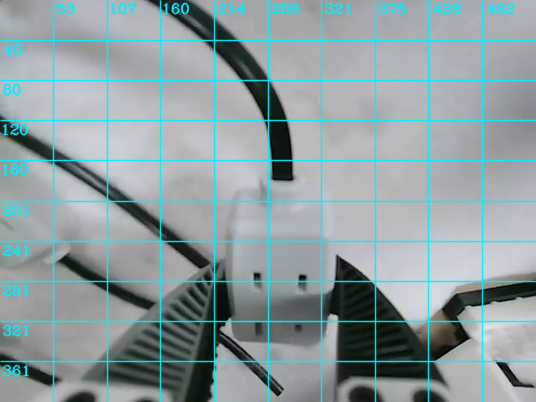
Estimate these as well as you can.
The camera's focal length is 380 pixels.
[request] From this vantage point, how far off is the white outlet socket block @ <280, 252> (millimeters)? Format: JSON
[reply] {"answer_mm": 102}
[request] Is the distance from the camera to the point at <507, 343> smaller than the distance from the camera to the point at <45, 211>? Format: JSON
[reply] {"answer": false}
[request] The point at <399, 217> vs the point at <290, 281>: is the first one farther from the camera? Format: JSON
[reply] {"answer": true}
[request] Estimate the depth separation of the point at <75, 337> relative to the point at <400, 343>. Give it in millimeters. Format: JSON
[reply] {"answer_mm": 98}
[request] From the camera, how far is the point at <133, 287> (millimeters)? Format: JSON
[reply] {"answer_mm": 171}
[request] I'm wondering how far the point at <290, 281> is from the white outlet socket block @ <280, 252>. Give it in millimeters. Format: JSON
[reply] {"answer_mm": 9}
